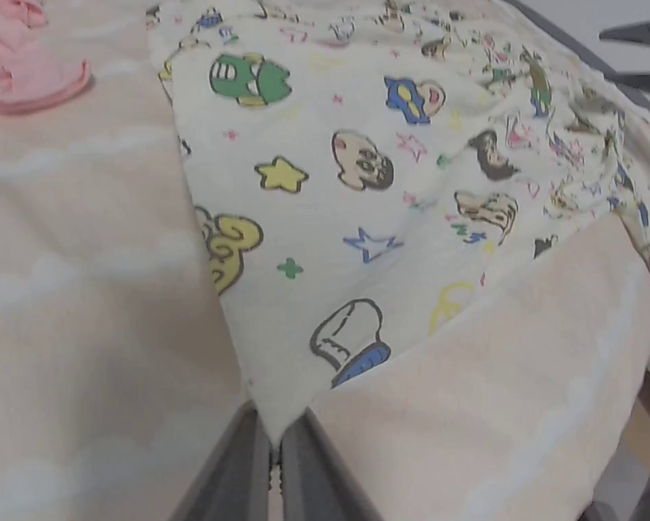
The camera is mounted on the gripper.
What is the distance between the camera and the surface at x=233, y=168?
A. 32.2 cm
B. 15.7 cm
B
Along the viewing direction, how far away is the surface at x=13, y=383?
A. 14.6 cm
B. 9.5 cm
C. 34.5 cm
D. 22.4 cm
B
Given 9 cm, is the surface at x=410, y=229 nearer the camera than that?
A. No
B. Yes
A
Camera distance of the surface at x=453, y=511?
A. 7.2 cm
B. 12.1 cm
B
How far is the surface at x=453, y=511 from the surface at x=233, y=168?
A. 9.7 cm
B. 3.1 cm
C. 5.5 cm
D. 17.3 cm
D
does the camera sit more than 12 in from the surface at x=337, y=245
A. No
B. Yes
A
